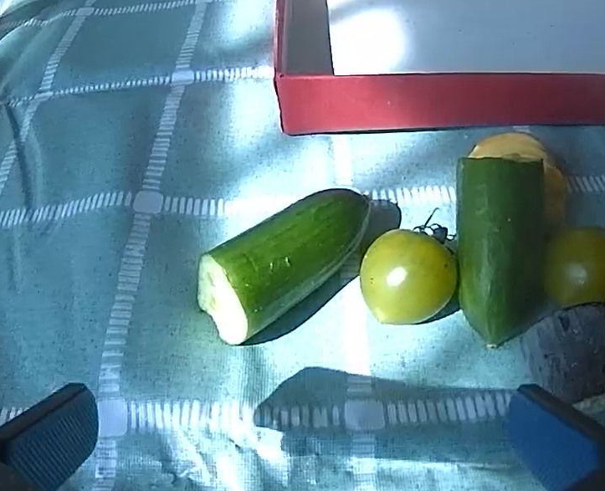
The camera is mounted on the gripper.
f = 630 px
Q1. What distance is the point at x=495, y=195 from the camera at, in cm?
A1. approx. 21.4 centimeters

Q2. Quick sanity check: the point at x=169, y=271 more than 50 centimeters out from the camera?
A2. no

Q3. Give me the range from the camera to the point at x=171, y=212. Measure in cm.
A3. approx. 27.4 centimeters

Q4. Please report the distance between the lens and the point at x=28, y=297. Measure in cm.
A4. approx. 24.7 centimeters

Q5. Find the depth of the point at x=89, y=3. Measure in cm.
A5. approx. 42.8 centimeters

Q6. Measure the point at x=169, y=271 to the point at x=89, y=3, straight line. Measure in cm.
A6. approx. 28.4 centimeters

